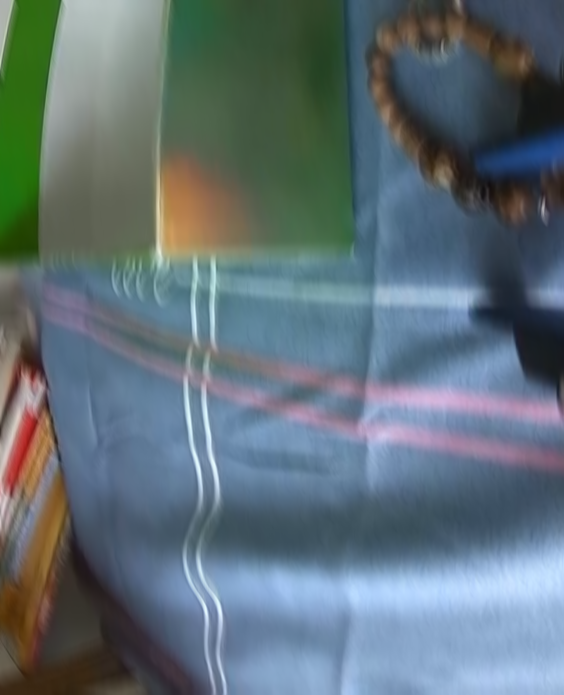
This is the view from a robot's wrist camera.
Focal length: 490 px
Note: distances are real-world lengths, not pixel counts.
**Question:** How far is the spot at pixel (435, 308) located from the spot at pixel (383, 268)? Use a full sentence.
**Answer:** The distance separating the spot at pixel (435, 308) and the spot at pixel (383, 268) is roughly 2.1cm.

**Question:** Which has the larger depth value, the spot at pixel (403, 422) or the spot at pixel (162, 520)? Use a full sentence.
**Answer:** Seen from the camera, of the spot at pixel (403, 422) and the spot at pixel (162, 520) the further one is the spot at pixel (162, 520).

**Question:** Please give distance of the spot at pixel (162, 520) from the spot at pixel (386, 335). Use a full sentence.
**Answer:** Between the spot at pixel (162, 520) and the spot at pixel (386, 335), the distance is 20.1cm.

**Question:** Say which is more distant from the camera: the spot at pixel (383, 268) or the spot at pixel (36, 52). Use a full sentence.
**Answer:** Of the two, the spot at pixel (383, 268) and the spot at pixel (36, 52), the farther is the spot at pixel (36, 52).

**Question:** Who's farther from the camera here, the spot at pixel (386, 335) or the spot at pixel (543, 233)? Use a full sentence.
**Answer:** When the spot at pixel (386, 335) and the spot at pixel (543, 233) are compared by camera distance, the farther is the spot at pixel (386, 335).

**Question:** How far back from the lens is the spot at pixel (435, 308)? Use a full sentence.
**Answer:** The range from the camera to the spot at pixel (435, 308) is 13.4cm.

